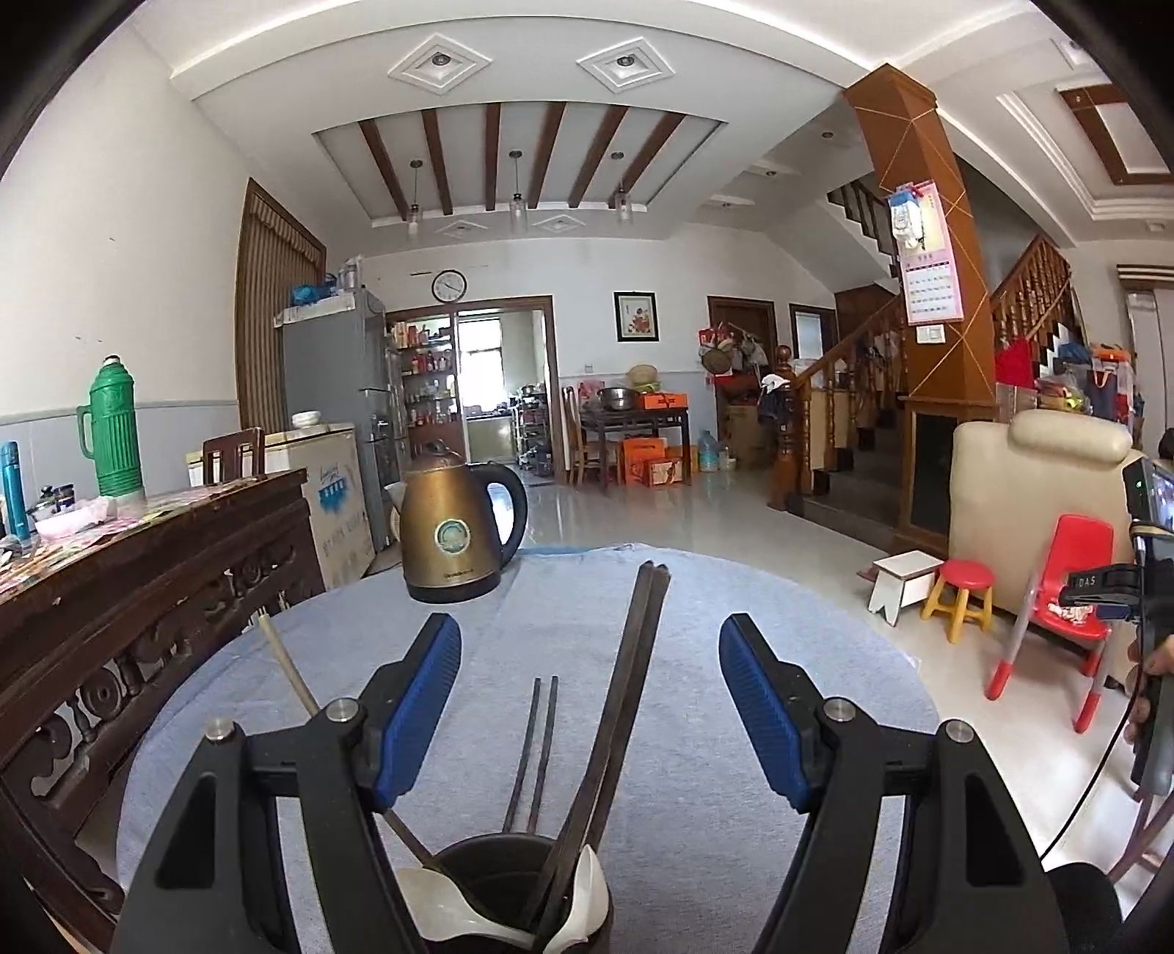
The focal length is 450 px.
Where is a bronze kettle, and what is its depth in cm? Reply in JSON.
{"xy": [454, 551], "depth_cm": 63.6}
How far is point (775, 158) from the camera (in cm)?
278.8
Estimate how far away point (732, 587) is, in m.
0.626
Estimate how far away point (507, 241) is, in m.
4.235
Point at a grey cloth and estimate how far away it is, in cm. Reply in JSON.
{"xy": [698, 842], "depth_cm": 22.9}
